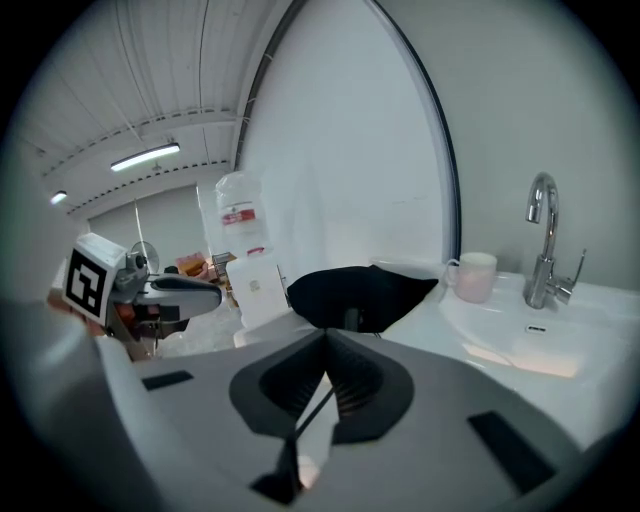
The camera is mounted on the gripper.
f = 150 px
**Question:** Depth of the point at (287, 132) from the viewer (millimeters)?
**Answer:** Roughly 892 mm.

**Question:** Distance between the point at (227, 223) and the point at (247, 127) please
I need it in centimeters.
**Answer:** Roughly 229.4 cm.

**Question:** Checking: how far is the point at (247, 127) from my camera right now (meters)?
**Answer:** Roughly 1.852 m.

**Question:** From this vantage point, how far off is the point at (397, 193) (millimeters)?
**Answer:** Roughly 424 mm.

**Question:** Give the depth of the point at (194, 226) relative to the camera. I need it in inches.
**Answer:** Roughly 115.2 in.

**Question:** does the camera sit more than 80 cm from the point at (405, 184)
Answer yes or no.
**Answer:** No.

